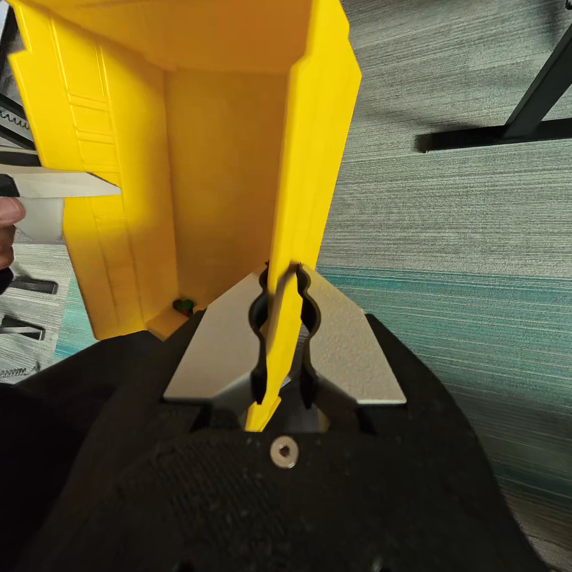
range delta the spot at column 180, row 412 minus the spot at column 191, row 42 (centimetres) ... -10.4
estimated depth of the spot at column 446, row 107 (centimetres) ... 103.4
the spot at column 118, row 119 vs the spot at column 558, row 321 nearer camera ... spot at column 118, row 119
